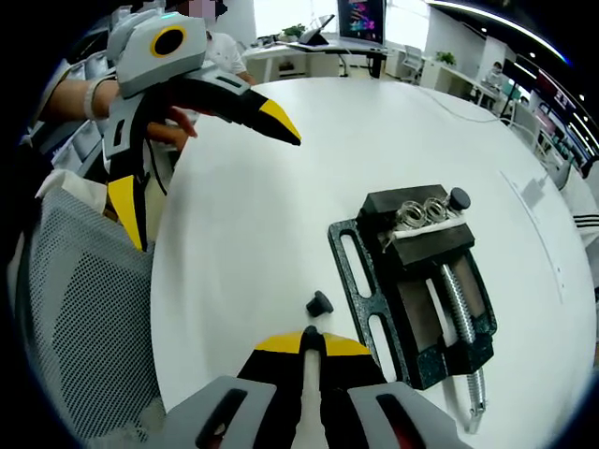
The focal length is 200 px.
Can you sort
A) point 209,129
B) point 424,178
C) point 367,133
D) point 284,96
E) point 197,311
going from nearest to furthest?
point 197,311 → point 424,178 → point 367,133 → point 209,129 → point 284,96

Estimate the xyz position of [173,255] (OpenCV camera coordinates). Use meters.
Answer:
(-0.135, 0.019, 0.164)

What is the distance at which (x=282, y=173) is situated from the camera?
21.3 centimetres

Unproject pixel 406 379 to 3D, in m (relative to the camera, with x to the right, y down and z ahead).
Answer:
(0.069, 0.100, 0.100)

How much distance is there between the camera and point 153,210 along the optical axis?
46.83 inches

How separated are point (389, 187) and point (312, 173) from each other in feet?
0.285

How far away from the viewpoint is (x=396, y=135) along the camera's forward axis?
0.259 metres

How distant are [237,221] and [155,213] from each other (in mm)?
1484

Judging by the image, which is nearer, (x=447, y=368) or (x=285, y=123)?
(x=447, y=368)

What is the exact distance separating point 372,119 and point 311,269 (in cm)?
28.2

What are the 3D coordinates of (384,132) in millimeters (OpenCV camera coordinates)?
(117, -163, 261)

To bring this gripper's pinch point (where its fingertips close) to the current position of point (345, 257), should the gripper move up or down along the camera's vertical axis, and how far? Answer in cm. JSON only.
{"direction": "up", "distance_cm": 4.5}

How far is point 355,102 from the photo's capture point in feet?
1.068

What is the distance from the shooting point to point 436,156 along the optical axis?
0.769 feet

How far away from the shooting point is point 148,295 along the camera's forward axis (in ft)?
0.525

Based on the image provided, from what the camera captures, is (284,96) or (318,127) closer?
(318,127)

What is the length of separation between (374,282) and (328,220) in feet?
0.229

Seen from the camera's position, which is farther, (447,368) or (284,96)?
(284,96)

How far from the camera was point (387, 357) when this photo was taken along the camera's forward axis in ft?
0.380

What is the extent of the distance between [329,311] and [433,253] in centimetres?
8.1

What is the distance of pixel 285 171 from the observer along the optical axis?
214mm

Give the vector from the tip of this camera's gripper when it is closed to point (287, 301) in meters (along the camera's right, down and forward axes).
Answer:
(-0.020, -0.013, 0.017)

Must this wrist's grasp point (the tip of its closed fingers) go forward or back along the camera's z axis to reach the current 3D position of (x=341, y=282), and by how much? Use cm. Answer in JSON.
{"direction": "forward", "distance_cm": 2.4}

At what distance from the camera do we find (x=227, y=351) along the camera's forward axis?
12.3 centimetres

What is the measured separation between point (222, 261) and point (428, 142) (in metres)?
0.335

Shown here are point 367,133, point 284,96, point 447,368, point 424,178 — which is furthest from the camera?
point 284,96

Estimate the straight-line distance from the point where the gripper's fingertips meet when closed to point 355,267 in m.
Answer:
0.058
